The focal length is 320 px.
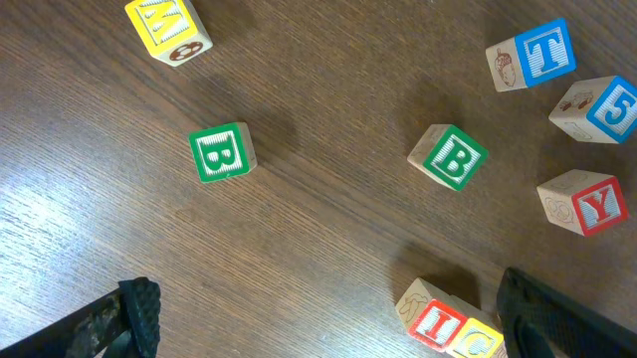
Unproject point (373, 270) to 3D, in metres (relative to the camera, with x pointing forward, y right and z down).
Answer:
(0.234, 0.040, 0.066)

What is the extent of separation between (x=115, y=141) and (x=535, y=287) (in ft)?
0.78

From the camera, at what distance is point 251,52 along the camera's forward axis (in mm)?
207

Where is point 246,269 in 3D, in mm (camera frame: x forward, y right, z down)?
(231, -52, 65)

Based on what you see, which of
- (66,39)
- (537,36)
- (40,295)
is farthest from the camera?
(40,295)

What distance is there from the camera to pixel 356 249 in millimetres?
231

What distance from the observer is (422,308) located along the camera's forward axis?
21.0cm

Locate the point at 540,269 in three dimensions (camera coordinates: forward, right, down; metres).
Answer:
(0.238, 0.165, 0.067)

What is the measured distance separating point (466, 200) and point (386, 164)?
0.207 feet

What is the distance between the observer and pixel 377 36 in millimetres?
208

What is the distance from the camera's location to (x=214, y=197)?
22.2 cm

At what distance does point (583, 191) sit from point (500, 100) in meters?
0.08

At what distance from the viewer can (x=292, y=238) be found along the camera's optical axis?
0.749ft

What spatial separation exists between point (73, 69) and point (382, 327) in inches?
10.94

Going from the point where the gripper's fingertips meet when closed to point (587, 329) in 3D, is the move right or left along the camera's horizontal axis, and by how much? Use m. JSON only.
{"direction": "right", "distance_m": 0.051}

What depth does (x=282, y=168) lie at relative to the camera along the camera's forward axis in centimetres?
22.0

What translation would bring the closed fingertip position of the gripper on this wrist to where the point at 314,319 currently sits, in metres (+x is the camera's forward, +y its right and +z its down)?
(0.144, -0.002, 0.071)

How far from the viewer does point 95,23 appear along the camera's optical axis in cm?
20.2

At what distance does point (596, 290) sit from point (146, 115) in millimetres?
349

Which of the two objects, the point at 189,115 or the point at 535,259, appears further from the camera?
the point at 535,259

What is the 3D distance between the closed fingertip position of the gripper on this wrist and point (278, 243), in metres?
0.14

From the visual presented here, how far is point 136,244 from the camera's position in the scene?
0.741 ft

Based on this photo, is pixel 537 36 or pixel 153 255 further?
pixel 153 255

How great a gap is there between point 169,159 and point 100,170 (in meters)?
0.05

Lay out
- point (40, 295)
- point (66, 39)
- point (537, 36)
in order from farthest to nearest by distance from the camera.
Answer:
point (40, 295), point (66, 39), point (537, 36)

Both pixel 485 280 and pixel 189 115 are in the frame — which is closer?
pixel 189 115

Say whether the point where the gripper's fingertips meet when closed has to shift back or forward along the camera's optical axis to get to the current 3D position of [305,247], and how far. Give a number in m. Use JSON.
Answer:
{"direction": "forward", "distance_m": 0.134}
